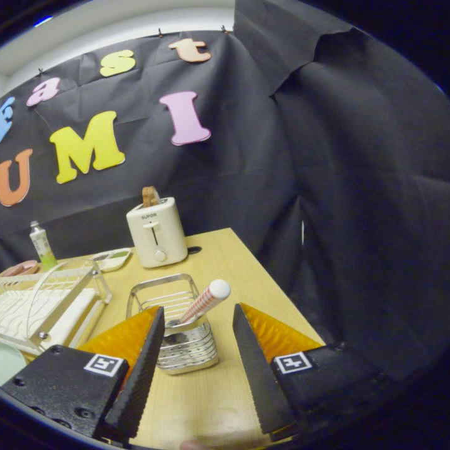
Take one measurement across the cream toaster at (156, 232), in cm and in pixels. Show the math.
Actual size ≈ 12.9 cm
Opposite edges: (132, 239), (181, 225)
Apparent size = √((181 − 132)² + (239 − 225)²) = 51 px
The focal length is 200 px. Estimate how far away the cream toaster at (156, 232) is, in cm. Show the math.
Depth = focal length × actual size ÷ apparent size = 200 × 12.9 ÷ 51 = 50.6 cm
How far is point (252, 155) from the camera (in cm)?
76.5
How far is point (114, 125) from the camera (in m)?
0.687
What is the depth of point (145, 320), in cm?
12.0
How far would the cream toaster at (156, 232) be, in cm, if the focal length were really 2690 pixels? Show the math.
Depth = focal length × actual size ÷ apparent size = 2690 × 12.9 ÷ 51 = 680.4 cm
